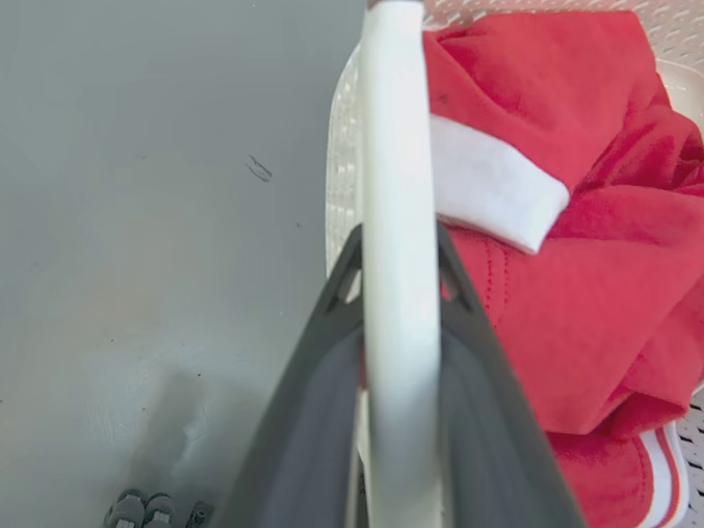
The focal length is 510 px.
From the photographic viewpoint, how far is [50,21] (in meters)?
0.368

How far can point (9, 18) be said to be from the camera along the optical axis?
1.186 feet

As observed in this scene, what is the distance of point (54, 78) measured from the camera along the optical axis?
0.377m

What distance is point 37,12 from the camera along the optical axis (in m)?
0.364

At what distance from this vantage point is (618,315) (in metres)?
0.133

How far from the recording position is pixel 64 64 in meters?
0.376

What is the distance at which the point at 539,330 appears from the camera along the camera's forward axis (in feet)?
0.436

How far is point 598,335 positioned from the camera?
13.1 cm
